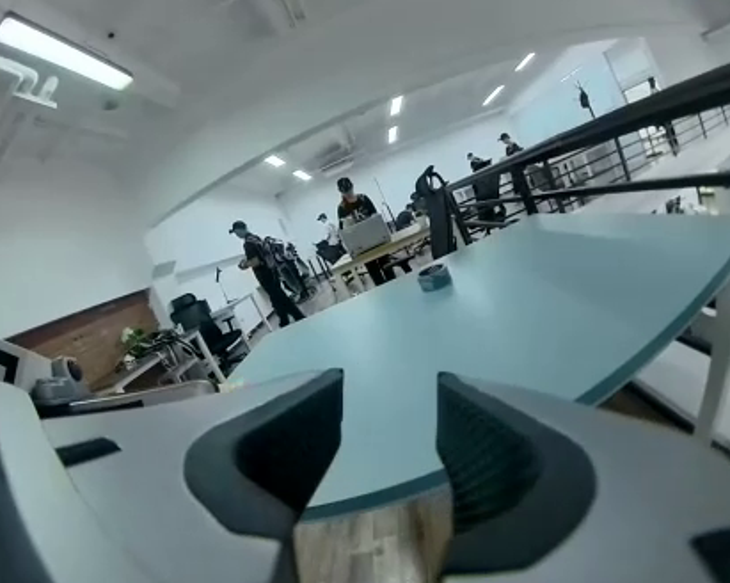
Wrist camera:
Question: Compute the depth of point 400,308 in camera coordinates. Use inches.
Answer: roughly 28.0 inches

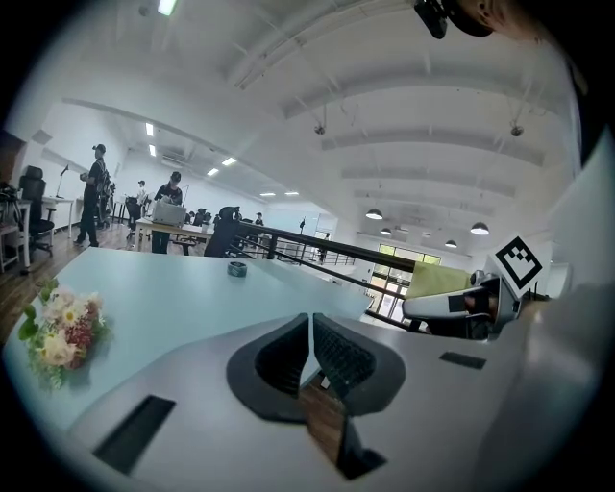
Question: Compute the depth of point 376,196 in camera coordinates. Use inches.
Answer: roughly 196.8 inches

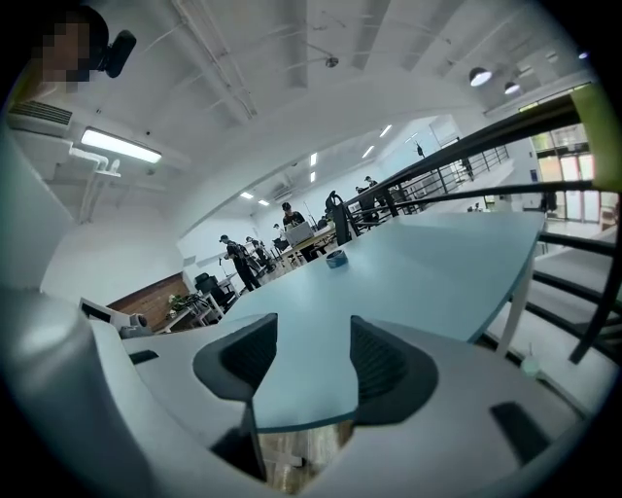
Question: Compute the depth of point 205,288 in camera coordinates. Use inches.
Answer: roughly 111.7 inches

